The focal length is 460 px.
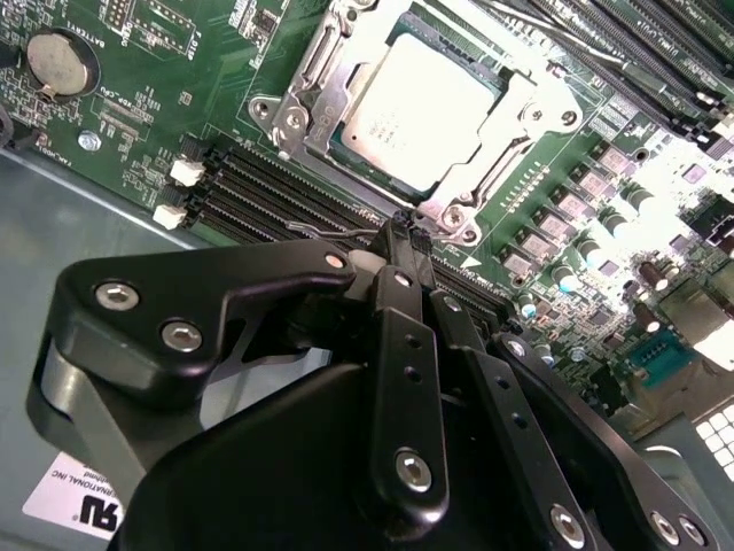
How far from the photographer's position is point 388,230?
148mm

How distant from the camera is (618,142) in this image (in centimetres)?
16.4

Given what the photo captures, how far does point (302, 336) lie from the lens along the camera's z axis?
10.8 cm

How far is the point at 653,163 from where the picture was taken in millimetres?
167

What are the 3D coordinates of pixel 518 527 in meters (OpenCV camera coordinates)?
(0.022, 0.037, 0.066)

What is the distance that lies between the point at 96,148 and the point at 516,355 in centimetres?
16.9

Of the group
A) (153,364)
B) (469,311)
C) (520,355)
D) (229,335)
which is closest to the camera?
(153,364)

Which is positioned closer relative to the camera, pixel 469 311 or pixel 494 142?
pixel 494 142

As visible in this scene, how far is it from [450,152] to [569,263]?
0.243 ft

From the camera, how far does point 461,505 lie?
7.0cm

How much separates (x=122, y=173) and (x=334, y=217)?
0.284 ft

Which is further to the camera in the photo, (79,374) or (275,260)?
(275,260)

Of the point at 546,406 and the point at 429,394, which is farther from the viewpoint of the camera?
the point at 546,406

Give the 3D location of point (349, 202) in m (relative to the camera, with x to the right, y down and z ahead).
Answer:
(-0.007, -0.028, 0.181)

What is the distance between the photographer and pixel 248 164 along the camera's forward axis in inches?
6.74

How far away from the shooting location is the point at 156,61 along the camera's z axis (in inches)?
6.19

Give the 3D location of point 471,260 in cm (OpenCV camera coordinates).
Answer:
(4.5, -0.6, 19.3)

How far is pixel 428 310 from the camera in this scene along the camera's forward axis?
0.121 meters

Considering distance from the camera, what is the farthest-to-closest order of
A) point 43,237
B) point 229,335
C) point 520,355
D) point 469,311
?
1. point 469,311
2. point 43,237
3. point 520,355
4. point 229,335

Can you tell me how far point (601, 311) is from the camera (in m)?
0.202

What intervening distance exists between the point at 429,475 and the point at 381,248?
9.4 centimetres

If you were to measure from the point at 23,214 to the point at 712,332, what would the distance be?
0.254 meters

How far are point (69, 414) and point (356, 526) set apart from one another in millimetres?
49
